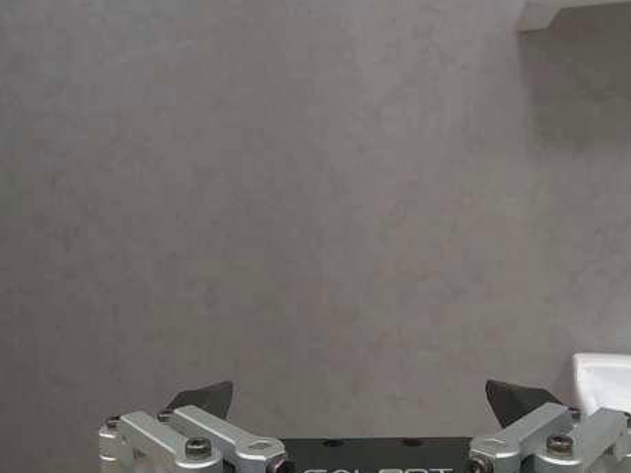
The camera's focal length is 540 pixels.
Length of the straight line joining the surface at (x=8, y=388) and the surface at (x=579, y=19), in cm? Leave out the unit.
92.8
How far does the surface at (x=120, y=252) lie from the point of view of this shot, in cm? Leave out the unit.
75.6
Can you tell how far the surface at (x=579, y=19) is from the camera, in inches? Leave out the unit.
22.6
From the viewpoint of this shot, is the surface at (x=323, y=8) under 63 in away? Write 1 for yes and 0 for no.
1
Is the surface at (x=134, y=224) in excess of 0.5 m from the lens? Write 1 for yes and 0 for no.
1
